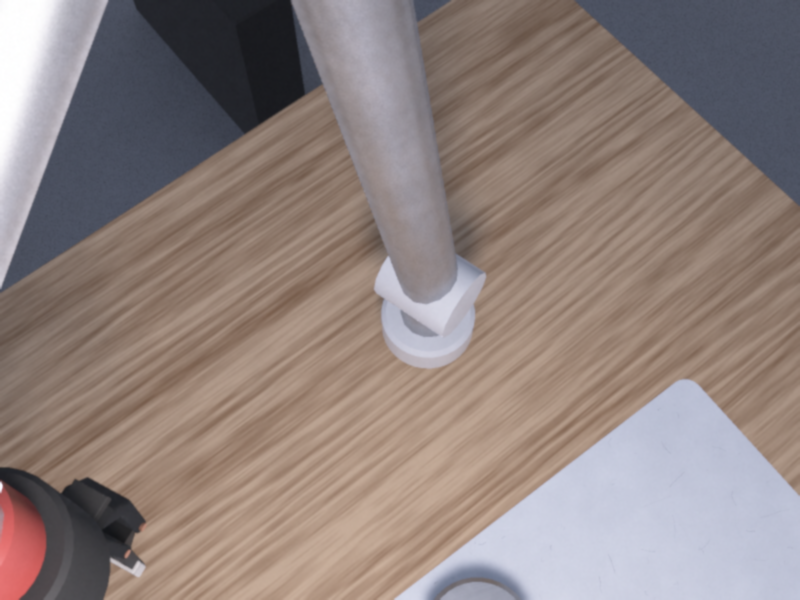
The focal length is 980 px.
[request] Of the spot at pixel <752, 397> and the spot at pixel <77, 12>, is the latter farther from the camera?
A) Yes B) No
[reply] B) No
[request] Where along the depth axis is the spot at pixel <66, 40>, counting from the camera?
A) 115 mm B) 227 mm C) 889 mm D) 450 mm
[reply] B) 227 mm
[request] Work out how far the spot at pixel <425, 326> is from the camera's viewpoint.
A) 1459 mm B) 806 mm
[reply] B) 806 mm
[request] Along the viewing direction, how far away is the spot at pixel <623, 331>?
A) 533 mm B) 328 mm C) 201 mm D) 868 mm
[reply] D) 868 mm
[request] Checking: how far is the spot at pixel <382, 522> from my camera right now?
A) 802 mm B) 463 mm C) 1388 mm D) 267 mm
[reply] A) 802 mm
[request] Find the depth of the spot at pixel <702, 177>.
A) 634 mm B) 432 mm C) 930 mm
[reply] C) 930 mm
